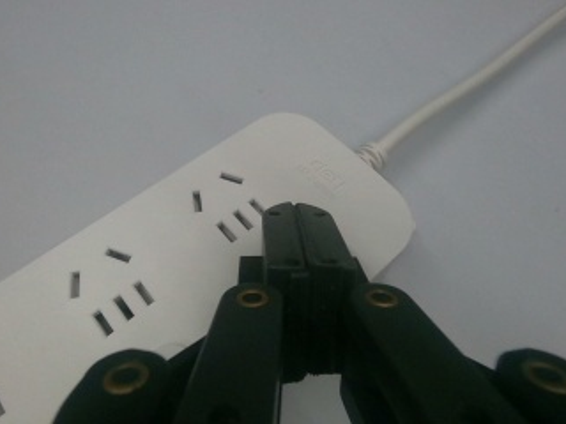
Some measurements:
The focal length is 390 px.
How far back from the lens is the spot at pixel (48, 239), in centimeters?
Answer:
14.2 cm
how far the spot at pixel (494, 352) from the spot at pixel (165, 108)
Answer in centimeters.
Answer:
16.7 cm
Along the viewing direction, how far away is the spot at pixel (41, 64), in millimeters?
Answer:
186 mm
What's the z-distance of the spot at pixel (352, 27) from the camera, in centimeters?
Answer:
22.0 cm
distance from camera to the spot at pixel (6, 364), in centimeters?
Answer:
9.2 cm
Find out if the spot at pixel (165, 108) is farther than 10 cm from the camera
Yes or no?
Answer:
yes
